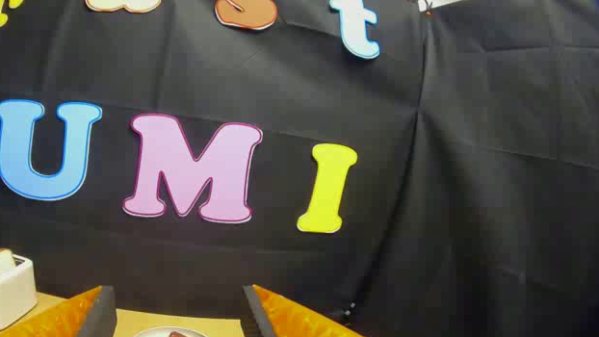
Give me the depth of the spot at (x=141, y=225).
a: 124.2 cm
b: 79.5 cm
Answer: b
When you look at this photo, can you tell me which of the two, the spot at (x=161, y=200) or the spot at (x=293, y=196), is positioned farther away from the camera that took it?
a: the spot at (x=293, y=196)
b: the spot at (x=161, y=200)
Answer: a
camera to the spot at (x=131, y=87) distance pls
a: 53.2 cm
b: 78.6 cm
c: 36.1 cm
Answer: b
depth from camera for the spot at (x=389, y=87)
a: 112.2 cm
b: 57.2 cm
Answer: a
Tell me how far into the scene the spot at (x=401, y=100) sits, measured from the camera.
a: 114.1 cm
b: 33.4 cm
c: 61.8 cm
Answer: a
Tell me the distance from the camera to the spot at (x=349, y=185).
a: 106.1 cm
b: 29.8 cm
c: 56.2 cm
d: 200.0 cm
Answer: a
